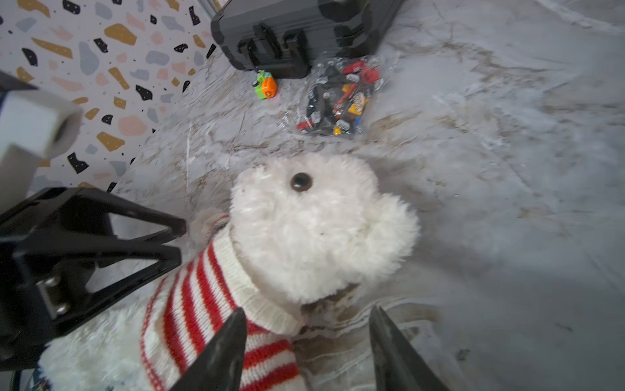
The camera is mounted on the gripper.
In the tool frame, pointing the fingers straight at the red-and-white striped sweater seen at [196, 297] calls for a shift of 7.7 centimetres to the left and 4.4 centimetres down.
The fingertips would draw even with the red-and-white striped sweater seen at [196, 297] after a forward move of 4.6 centimetres.
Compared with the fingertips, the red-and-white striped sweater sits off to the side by 7.7 centimetres to the left.
